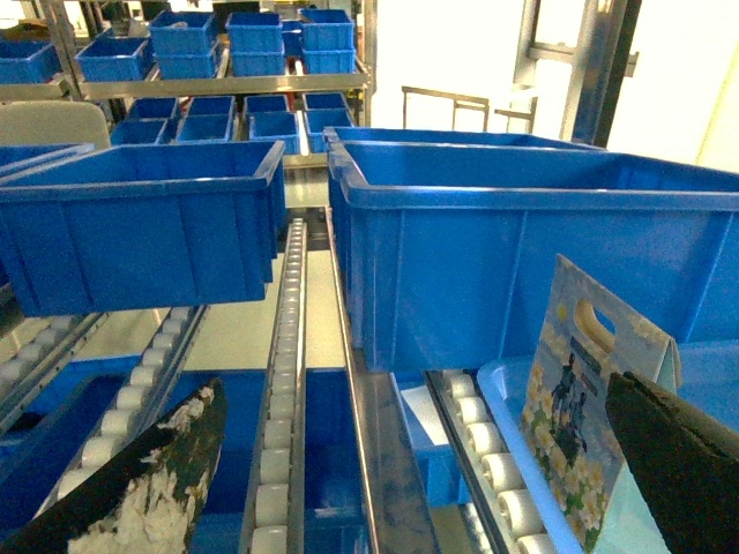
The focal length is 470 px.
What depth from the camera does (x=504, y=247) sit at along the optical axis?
383 millimetres

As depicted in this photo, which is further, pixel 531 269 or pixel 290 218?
pixel 290 218

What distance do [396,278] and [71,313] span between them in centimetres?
46.4

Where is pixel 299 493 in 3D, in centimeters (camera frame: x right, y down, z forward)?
(-6.3, 15.2, 34.7)

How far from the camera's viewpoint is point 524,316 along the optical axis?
417mm

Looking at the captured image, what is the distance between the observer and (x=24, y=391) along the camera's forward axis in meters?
0.489

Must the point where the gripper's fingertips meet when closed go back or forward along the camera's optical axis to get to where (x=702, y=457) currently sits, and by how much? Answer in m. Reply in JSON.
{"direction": "back", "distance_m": 0.024}

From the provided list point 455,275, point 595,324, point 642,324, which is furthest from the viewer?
point 455,275

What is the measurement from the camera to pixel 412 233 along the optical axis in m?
0.366

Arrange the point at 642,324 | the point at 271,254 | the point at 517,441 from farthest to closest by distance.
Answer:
the point at 271,254 → the point at 517,441 → the point at 642,324

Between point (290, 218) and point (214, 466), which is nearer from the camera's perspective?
point (214, 466)

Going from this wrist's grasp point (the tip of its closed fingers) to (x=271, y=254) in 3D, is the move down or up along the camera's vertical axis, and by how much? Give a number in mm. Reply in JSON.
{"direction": "up", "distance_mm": 75}

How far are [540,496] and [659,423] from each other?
230 mm

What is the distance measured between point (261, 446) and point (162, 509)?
32.7 centimetres

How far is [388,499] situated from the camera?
0.296 m

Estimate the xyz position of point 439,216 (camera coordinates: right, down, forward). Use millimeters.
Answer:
(43, -57, 363)

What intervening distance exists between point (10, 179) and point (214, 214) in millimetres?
263

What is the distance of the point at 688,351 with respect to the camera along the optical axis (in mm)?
444

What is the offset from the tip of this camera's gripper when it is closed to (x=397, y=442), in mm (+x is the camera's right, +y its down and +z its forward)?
(1, 89, 240)

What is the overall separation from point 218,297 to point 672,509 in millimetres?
604

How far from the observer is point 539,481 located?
295 mm

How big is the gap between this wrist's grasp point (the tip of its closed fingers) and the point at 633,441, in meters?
0.044

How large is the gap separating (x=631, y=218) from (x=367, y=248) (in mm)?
226

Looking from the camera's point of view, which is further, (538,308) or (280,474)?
(538,308)

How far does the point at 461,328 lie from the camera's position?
0.411 m

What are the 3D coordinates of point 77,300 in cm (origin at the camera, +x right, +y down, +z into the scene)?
(-38.7, 1.4, 58.7)

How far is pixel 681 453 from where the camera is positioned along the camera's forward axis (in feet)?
0.263
